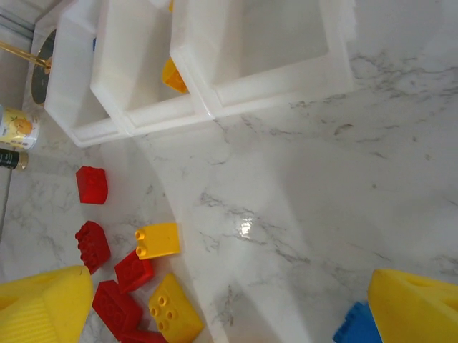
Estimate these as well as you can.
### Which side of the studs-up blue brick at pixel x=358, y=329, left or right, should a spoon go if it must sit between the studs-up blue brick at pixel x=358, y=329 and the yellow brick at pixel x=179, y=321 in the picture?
Left.

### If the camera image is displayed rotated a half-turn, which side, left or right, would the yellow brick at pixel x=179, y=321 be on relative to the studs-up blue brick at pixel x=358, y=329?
Right.

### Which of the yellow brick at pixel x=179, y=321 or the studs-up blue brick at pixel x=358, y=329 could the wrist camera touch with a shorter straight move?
The studs-up blue brick.

